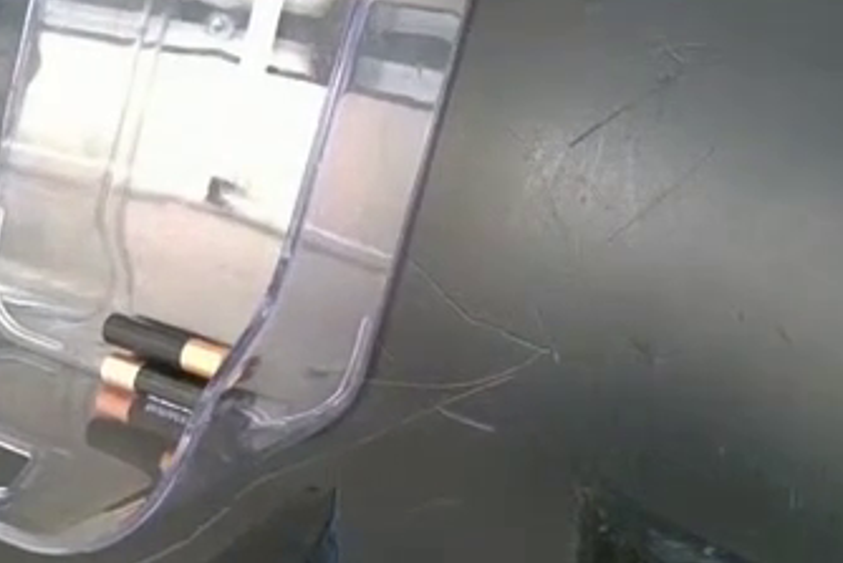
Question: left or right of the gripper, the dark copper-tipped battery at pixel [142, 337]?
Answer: Left

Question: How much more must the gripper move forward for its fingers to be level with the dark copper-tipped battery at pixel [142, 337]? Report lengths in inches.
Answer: 5.7 in

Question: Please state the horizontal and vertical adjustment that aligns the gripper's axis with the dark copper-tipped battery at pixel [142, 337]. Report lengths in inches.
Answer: Left 3.1 in, down 0.8 in

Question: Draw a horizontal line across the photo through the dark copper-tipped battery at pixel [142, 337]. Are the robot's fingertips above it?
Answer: No

